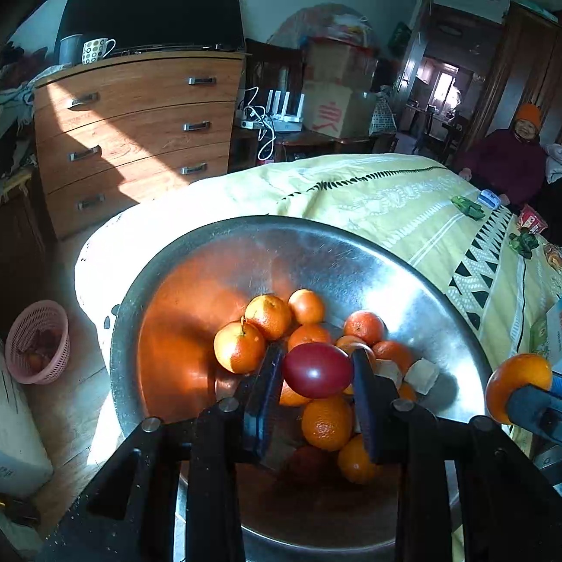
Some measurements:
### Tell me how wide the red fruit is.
around 27 mm

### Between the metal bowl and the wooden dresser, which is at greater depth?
the wooden dresser

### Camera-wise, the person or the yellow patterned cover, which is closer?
the yellow patterned cover

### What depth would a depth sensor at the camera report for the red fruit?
around 94 mm

